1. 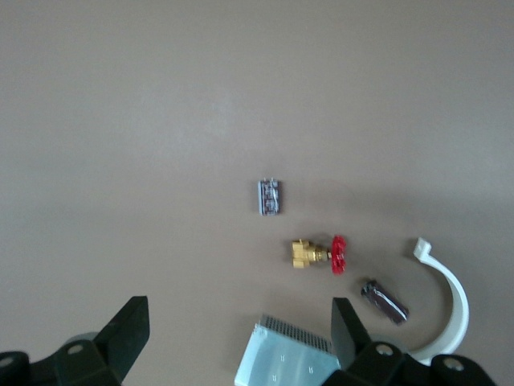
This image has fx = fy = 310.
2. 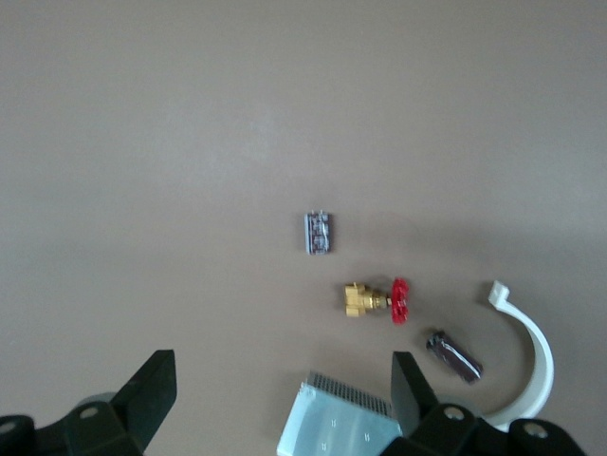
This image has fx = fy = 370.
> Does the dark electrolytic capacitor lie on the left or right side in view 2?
Right
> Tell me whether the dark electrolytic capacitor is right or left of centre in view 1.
Right
